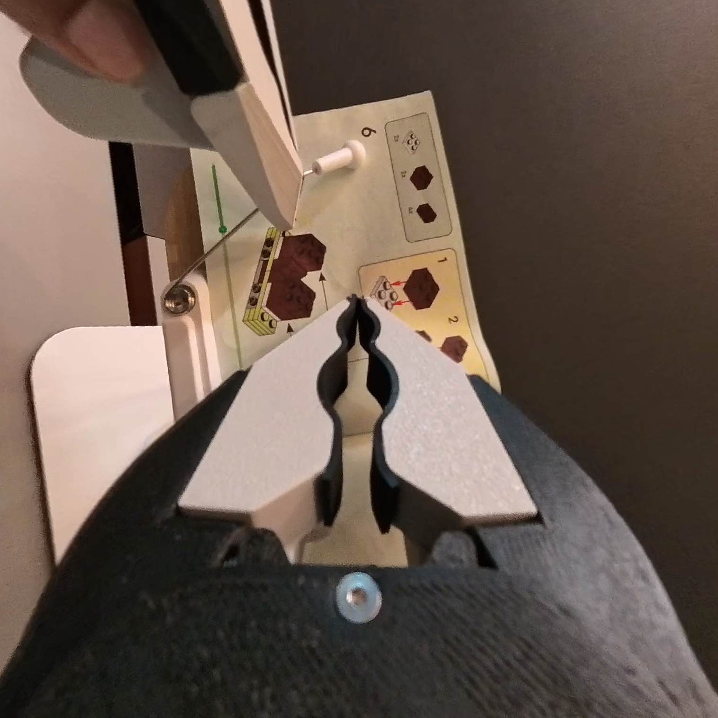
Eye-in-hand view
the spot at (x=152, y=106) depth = 9.3cm.
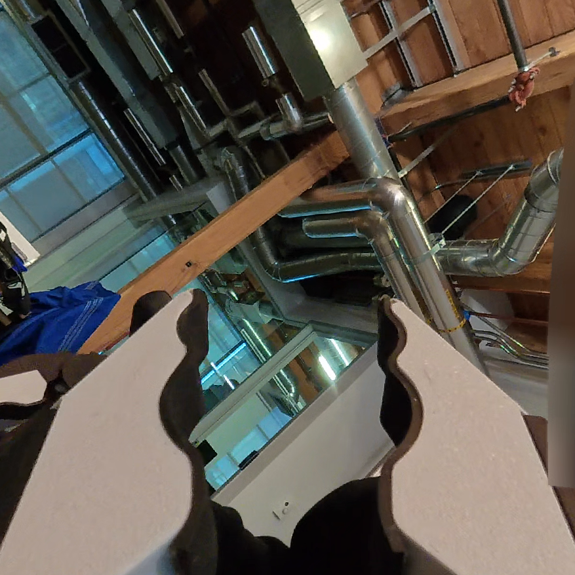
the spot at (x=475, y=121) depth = 339.0cm.
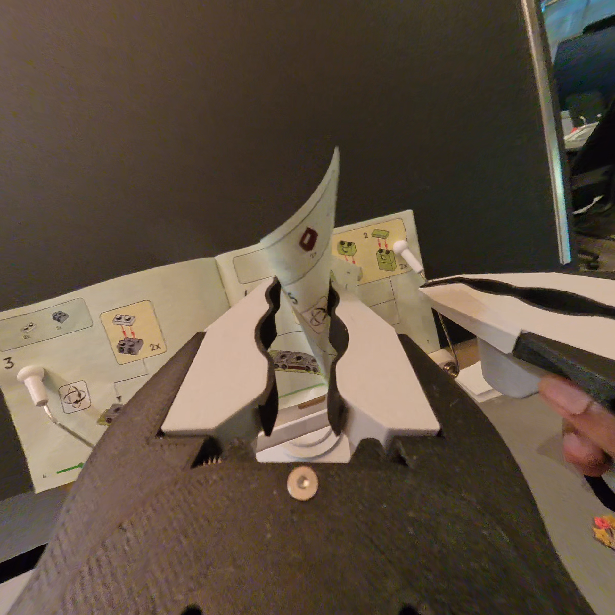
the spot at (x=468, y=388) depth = 32.1cm.
